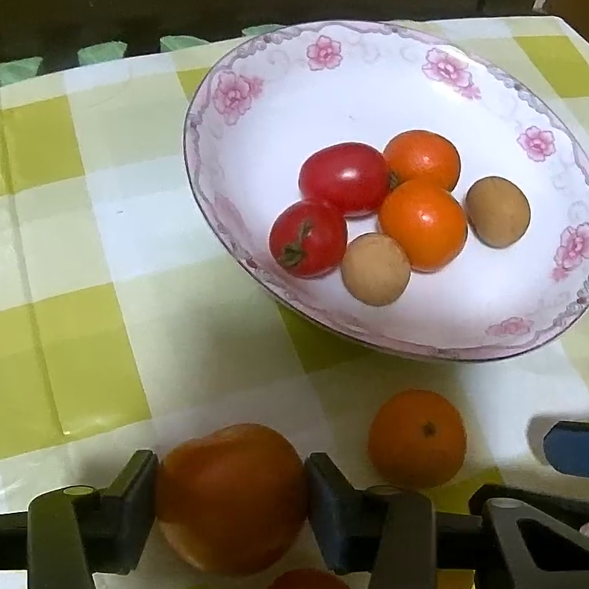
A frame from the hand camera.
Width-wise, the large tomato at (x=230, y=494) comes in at 4 cm.
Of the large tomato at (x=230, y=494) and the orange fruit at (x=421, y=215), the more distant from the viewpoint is the orange fruit.
